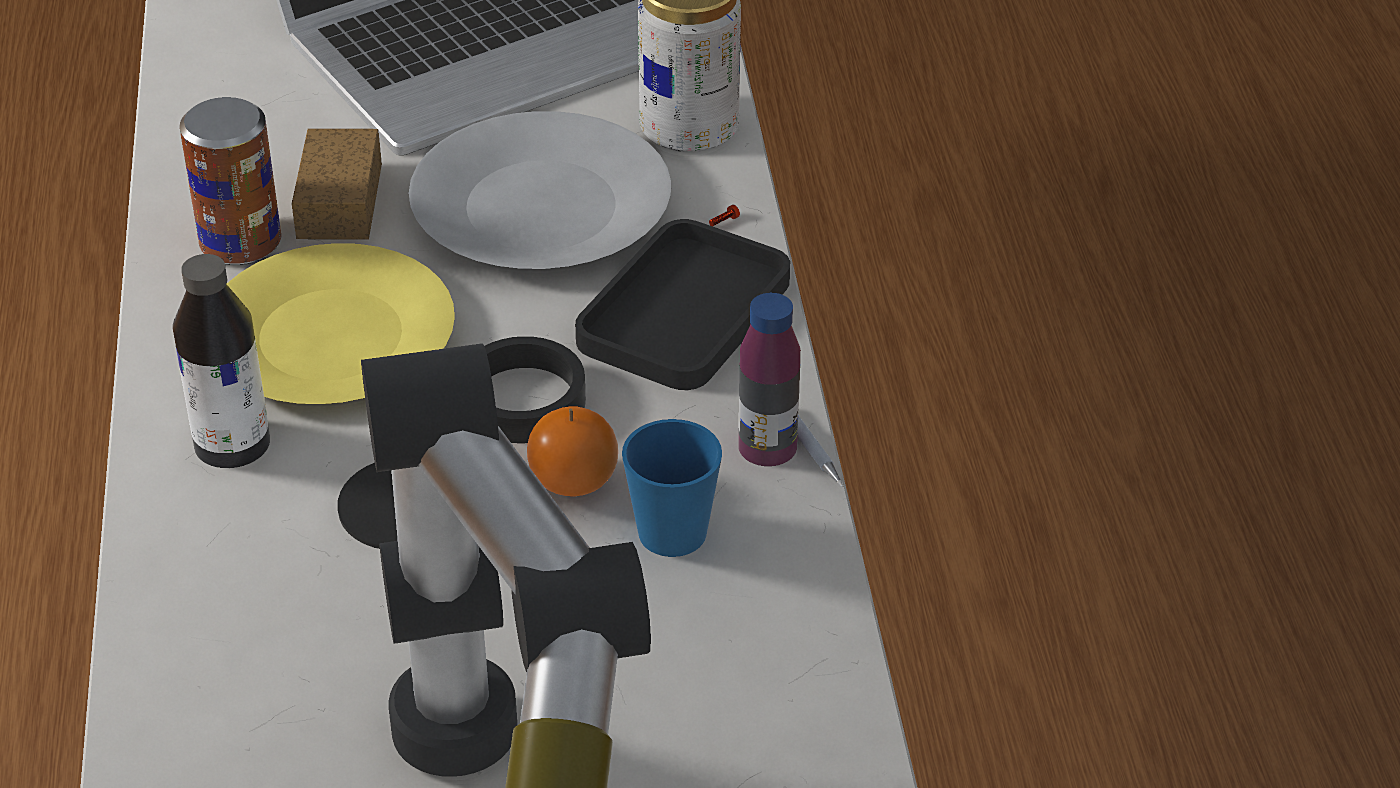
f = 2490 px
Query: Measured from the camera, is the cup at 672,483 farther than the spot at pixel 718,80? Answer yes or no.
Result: no
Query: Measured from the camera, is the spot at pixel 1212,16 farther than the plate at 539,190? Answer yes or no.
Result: yes
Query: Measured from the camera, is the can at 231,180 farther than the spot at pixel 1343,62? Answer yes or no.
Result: no
